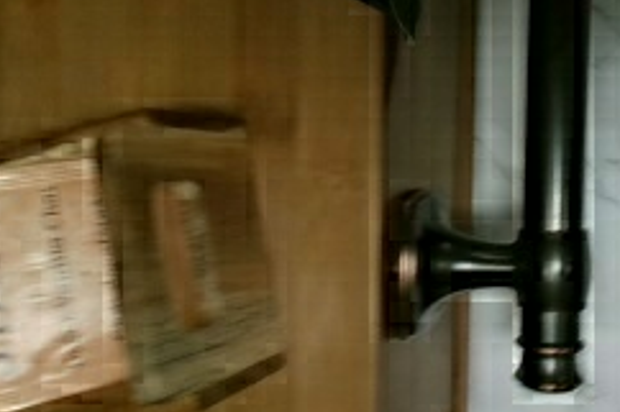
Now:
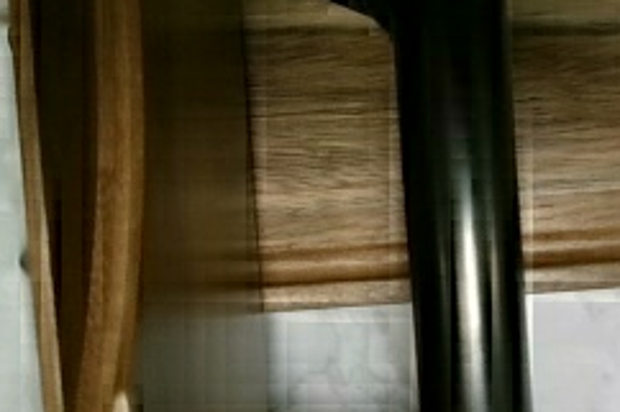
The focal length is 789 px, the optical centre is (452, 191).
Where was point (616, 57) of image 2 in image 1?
out of view
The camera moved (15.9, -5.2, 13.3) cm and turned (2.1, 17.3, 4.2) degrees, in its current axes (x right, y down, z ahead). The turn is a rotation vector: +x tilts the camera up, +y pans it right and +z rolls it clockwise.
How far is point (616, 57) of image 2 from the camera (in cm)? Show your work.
In image 1: out of view, so can't triangulate
Depth by eye ~ 21.0 cm
